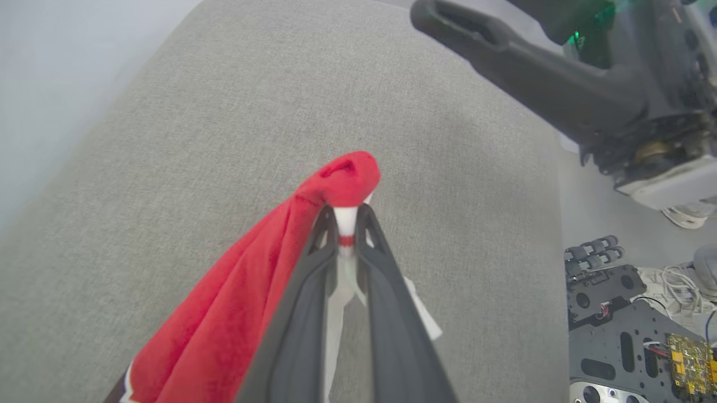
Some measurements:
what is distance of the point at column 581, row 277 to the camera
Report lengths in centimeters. approximately 42.2cm
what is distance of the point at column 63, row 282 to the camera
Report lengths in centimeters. approximately 20.5cm
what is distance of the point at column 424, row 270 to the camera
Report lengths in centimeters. approximately 23.2cm
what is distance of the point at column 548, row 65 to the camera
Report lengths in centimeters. approximately 8.8cm
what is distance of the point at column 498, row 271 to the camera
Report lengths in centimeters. approximately 24.4cm
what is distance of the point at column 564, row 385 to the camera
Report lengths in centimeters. approximately 21.9cm
